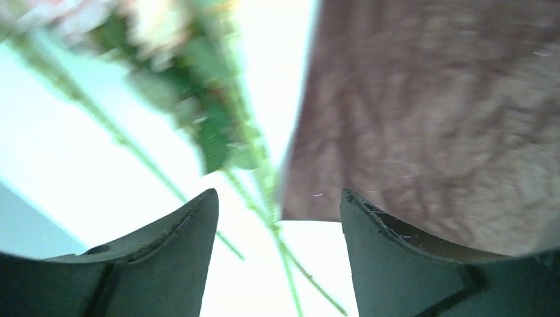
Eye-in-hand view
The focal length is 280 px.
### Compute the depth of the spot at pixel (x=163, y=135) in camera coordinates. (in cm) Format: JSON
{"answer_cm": 25.7}

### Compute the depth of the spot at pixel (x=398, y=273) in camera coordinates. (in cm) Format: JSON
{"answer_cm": 7.5}

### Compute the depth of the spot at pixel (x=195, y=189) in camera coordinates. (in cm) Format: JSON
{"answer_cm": 28.6}

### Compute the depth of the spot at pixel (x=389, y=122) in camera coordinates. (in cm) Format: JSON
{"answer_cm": 22.7}

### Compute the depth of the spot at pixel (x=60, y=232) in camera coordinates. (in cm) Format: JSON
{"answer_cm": 34.3}

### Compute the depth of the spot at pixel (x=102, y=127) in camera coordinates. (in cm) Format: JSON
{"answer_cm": 26.1}

